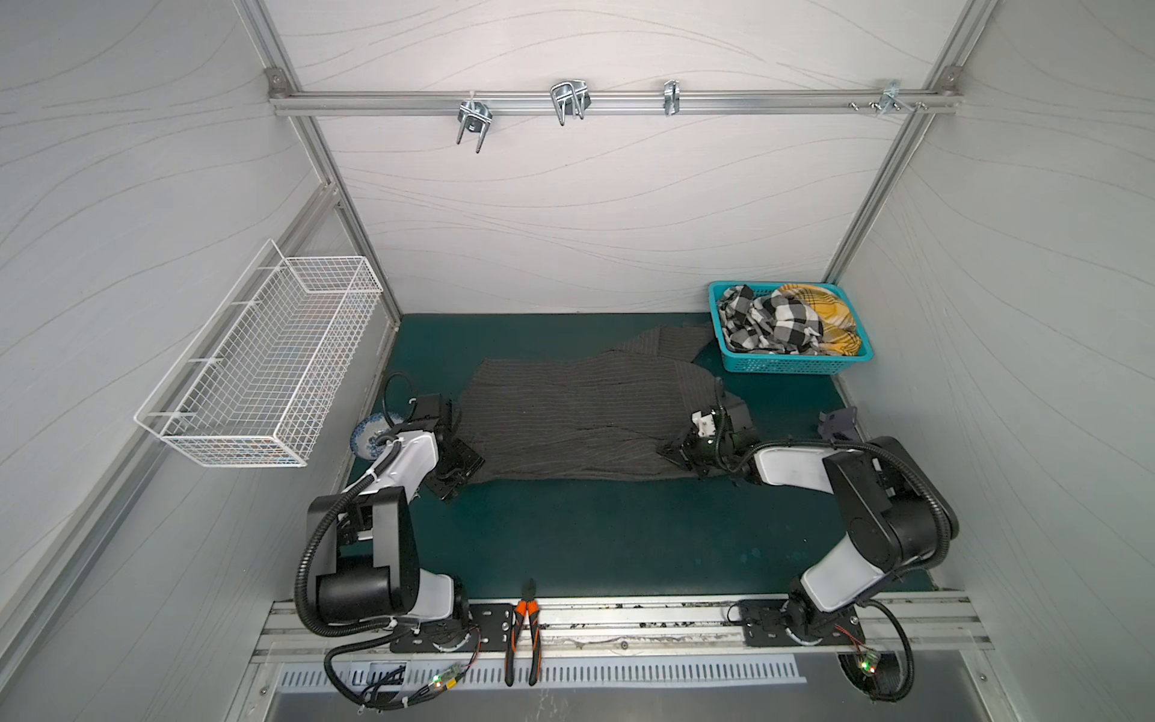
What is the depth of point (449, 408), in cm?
78.8
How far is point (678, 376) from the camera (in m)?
1.092
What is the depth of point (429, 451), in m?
0.627
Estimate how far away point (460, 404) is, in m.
1.037
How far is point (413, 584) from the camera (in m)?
0.470
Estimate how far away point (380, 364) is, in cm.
119.5
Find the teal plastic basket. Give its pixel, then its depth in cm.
(739, 361), 105.7 cm
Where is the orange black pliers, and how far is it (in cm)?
(528, 607), 76.3 cm
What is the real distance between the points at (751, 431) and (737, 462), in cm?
7.5
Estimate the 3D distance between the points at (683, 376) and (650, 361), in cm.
9.0
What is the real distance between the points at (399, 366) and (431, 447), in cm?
56.4
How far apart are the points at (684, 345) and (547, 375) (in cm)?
36.9
